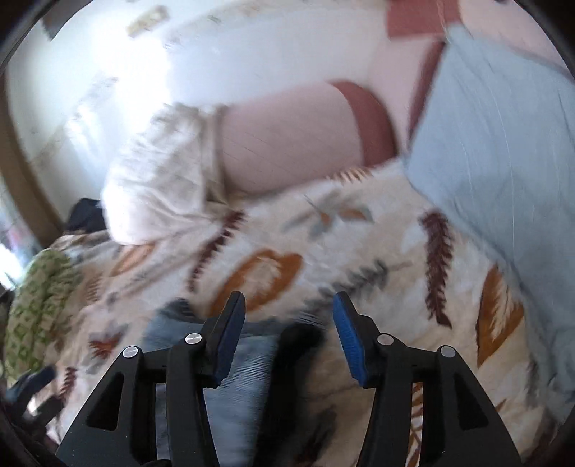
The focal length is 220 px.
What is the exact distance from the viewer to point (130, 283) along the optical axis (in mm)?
397

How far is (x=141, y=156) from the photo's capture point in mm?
475

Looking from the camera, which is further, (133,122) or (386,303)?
(133,122)

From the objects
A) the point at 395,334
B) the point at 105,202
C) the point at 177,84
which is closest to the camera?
the point at 395,334

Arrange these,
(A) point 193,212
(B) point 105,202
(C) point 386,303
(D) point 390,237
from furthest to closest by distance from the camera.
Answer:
(B) point 105,202, (A) point 193,212, (D) point 390,237, (C) point 386,303

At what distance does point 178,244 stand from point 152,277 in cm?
9.8

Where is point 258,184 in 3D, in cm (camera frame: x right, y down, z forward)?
(-6.7, -13.3, 52.1)

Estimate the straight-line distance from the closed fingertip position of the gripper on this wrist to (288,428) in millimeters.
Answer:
152

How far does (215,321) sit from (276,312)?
0.676 feet

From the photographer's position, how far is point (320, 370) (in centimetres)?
20.6

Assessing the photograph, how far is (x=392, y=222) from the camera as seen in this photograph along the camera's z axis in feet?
1.129

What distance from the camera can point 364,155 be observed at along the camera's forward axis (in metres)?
0.481

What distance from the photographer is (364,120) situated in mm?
456

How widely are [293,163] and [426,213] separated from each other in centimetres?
31.3

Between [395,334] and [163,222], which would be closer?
[395,334]

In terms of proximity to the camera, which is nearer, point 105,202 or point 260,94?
point 105,202

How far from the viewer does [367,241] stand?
328 mm

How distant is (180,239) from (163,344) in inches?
11.82

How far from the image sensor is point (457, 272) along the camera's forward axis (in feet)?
0.789

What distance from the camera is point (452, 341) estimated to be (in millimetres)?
180

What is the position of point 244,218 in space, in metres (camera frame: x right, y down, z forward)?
(-0.088, -0.046, 0.463)

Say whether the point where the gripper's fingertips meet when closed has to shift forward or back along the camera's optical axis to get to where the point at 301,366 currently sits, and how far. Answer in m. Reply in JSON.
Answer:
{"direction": "forward", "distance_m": 0.085}

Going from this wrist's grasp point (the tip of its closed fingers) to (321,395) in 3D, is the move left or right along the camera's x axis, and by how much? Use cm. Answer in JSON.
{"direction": "right", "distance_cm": 3.5}

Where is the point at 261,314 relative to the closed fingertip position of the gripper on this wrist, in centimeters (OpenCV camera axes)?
(-3.3, 6.4, 15.7)

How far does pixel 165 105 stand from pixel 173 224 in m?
0.478

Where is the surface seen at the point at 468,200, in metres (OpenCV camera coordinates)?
(0.301, -0.064, 0.268)

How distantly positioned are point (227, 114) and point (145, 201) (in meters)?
0.322
